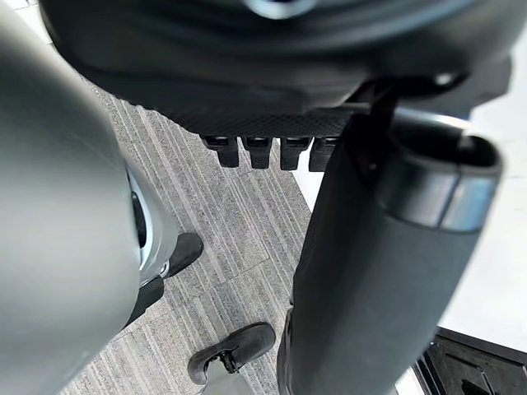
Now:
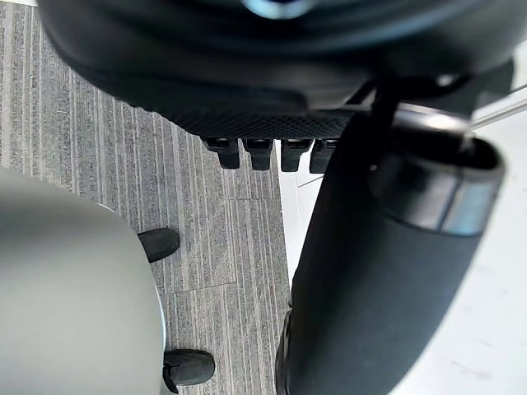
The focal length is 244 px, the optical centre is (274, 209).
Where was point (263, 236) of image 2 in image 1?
[281, 204]
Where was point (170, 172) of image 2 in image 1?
[163, 173]
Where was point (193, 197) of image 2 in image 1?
[196, 190]
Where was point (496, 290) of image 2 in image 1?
out of view
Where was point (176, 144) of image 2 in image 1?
[157, 143]
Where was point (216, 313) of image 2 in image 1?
[261, 293]
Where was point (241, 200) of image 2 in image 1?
[244, 175]
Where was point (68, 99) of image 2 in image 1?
hidden
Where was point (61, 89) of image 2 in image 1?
hidden
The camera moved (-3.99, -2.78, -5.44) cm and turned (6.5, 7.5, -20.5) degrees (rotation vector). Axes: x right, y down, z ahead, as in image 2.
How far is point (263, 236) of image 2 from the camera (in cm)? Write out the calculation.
Same point in image 1: (281, 204)
Lens distortion: small
Without the rotation = (281, 204) rotated by (-6.5, -7.5, 20.5) degrees = (246, 228)
Disparity in x = 246 - 263 = -17 px
Pixels from centre = 246 - 274 = -28 px
Depth = (focal length * move right - pixels from centre * move ahead) / disparity = (244 * (-3.99) - (-28) * (-5.44)) / (-17) = (-973.56 - 152.32) / (-17) = -1125.88 / (-17) = 66.2 cm
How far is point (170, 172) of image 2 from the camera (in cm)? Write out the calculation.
Same point in image 1: (163, 173)
Lens distortion: small
Without the rotation = (163, 173) rotated by (-6.5, -7.5, 20.5) degrees = (141, 155)
Disparity in x = 141 - 170 = -29 px
Pixels from centre = 141 - 274 = -133 px
Depth = (focal length * move right - pixels from centre * move ahead) / disparity = (244 * (-3.99) - (-133) * (-5.44)) / (-29) = (-973.56 - 723.52) / (-29) = -1697.08 / (-29) = 58.5 cm
